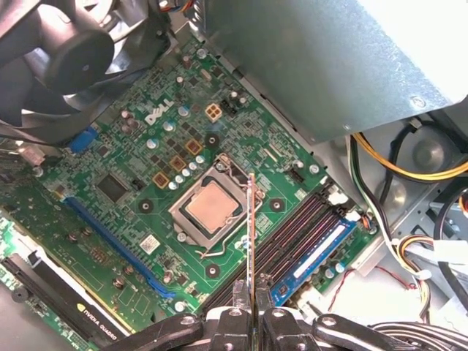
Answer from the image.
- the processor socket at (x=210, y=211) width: 6.9 cm
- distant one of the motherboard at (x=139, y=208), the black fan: the motherboard
